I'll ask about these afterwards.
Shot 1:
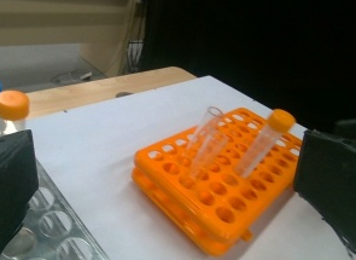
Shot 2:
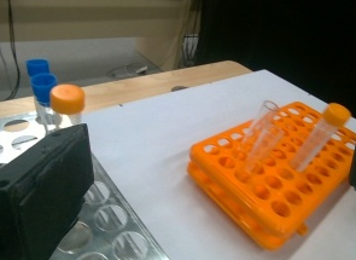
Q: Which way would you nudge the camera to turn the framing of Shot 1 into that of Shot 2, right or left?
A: left
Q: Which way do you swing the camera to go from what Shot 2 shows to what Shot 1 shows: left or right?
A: right
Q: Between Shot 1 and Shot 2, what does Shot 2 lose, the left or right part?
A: right
